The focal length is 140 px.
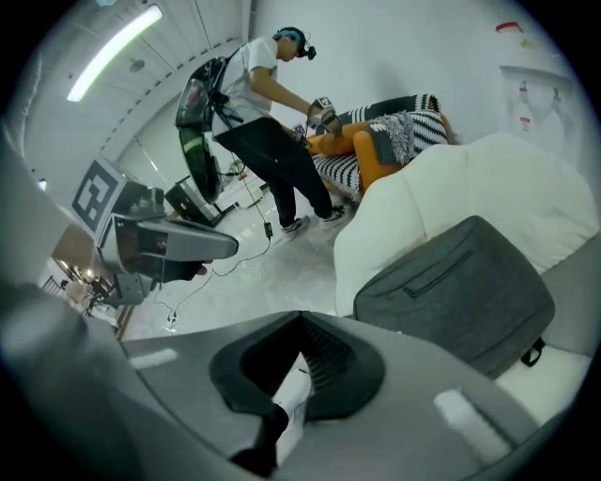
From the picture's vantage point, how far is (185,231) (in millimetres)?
107

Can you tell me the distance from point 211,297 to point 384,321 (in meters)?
1.18

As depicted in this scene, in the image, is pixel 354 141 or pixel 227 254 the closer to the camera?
pixel 227 254

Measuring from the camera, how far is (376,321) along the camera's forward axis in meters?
0.26

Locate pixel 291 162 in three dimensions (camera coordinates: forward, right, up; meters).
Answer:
(0.634, -0.042, 0.384)

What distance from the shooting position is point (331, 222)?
928 mm

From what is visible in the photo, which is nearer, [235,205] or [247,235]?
[247,235]

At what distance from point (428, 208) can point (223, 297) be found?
4.110ft

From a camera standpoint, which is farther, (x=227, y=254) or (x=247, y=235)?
(x=247, y=235)

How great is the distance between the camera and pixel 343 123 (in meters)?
1.15

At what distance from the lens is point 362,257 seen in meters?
0.43

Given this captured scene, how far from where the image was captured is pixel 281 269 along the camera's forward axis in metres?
0.89

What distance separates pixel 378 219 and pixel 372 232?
5.1 cm

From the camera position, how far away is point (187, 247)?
0.11 meters

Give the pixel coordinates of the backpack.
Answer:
(460, 287)

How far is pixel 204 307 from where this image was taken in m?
0.93

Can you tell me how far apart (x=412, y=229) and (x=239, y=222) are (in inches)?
78.18

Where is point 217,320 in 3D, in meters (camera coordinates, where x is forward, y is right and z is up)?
(0.784, -0.544, -0.518)
